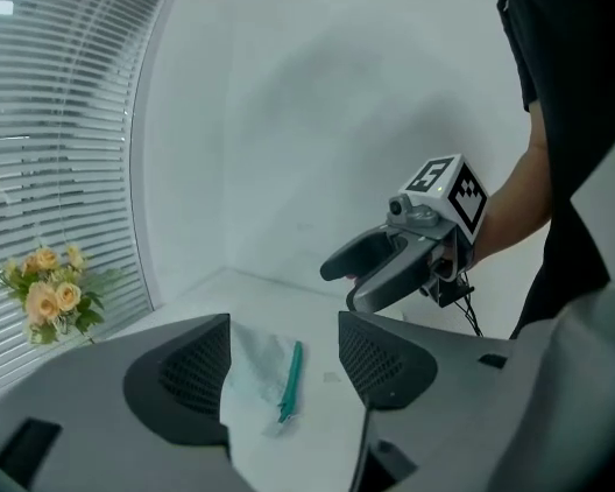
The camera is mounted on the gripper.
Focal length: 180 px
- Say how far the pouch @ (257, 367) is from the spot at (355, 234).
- 0.382 metres
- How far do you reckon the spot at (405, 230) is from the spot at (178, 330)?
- 0.213 metres
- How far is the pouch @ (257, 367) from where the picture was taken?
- 0.271 metres
